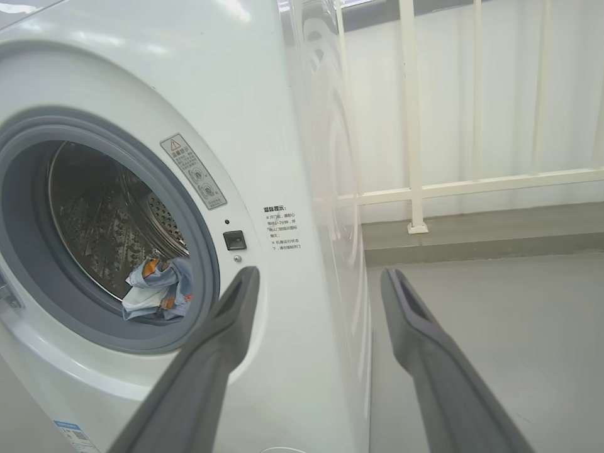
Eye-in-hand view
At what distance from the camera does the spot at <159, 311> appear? 452 mm
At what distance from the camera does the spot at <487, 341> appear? 639 mm
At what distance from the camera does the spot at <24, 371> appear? 474 mm
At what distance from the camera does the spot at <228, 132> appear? 252 mm
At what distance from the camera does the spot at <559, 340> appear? 596 mm
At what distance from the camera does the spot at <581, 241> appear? 789 mm
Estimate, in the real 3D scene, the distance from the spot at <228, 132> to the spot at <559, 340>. 749 mm
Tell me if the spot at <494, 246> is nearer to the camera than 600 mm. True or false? false
